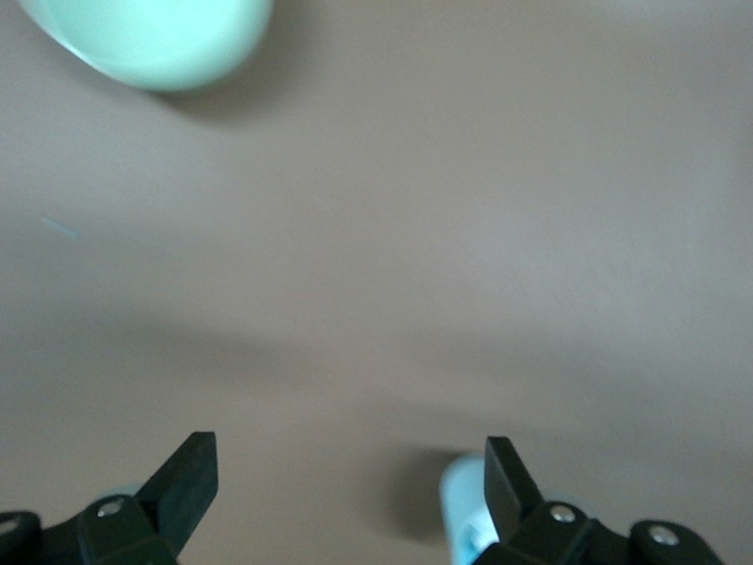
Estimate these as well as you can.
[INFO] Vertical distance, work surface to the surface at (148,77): 4 centimetres
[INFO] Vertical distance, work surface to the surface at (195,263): 0 centimetres
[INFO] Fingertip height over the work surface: 17 centimetres
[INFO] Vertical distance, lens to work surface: 33 centimetres
